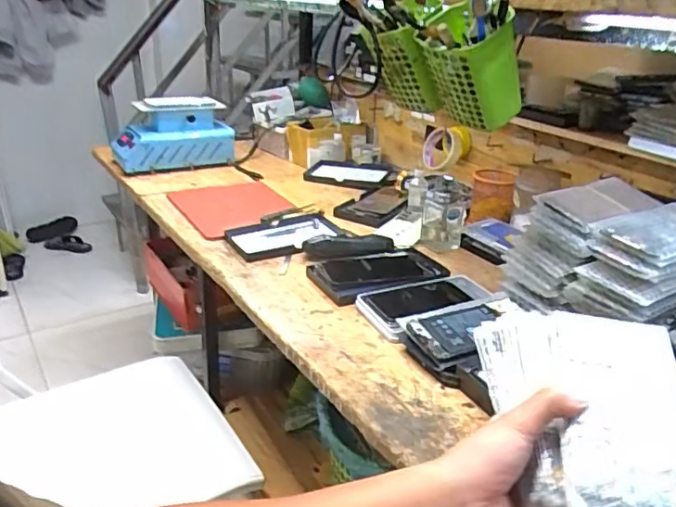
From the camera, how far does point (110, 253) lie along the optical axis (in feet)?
7.188

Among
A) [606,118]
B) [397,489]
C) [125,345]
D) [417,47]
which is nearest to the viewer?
[397,489]

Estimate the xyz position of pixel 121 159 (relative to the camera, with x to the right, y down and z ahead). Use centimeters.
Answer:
(-43.8, -19.0, 116.3)

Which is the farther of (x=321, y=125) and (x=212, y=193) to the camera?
(x=321, y=125)

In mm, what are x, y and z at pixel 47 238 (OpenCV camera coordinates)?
(-1100, -57, 2197)

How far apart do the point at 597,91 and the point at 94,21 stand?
5.550 ft

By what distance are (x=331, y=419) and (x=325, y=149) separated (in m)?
0.627

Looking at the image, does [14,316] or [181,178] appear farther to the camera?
[14,316]

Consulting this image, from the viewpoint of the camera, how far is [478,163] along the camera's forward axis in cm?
109.9

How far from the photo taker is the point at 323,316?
2.369 ft

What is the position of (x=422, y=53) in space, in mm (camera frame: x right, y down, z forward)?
(96, -228, 638)

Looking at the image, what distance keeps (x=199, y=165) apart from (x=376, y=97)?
419mm

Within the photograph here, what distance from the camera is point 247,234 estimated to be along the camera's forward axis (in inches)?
36.62

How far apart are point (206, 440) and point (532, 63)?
2.793 ft

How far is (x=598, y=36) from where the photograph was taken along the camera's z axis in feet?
1.803

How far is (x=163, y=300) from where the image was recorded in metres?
1.412

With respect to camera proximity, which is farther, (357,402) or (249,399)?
(249,399)

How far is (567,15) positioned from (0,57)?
6.268 ft

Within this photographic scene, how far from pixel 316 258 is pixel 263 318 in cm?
17.5

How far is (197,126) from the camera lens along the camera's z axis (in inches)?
47.23

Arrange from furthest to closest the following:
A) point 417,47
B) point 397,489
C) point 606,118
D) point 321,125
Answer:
point 321,125, point 606,118, point 417,47, point 397,489

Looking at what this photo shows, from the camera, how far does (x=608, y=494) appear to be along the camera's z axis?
355 mm

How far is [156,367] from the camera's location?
3.438 feet
